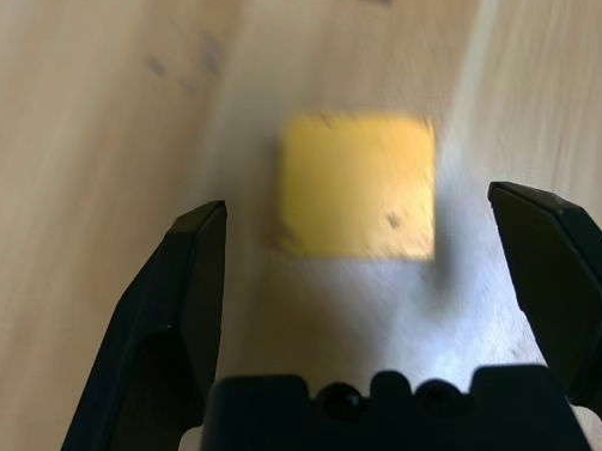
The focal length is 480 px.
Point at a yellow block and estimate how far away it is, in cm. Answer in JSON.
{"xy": [358, 171], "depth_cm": 11.9}
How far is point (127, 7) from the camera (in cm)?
16.4
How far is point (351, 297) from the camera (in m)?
0.158
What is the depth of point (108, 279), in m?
0.156
